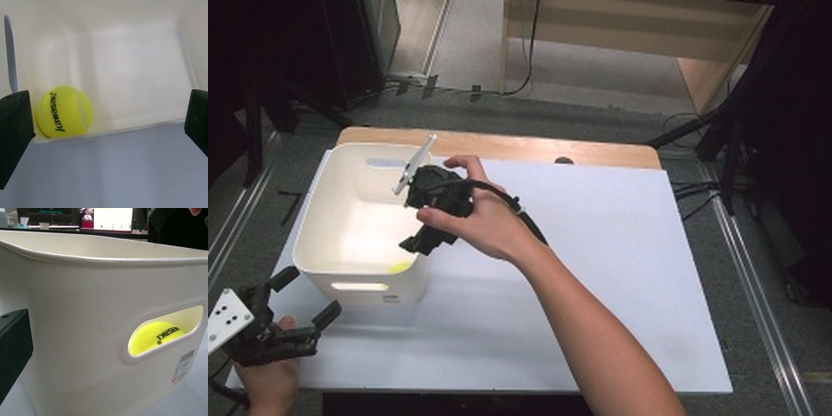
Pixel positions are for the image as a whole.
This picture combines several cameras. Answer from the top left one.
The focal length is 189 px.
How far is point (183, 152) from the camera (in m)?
0.251
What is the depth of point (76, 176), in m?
0.240
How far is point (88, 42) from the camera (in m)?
0.288
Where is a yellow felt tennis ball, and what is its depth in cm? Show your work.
Pixel: (64, 112)
Edge pixels: (36, 115), (92, 107)
Apparent size = √((92 - 36)² + (115 - 107)²) = 57 px
Physical size ≈ 5.9 cm
Distance = focal length · physical size / apparent size = 189 · 5.9 / 57 = 19.6 cm
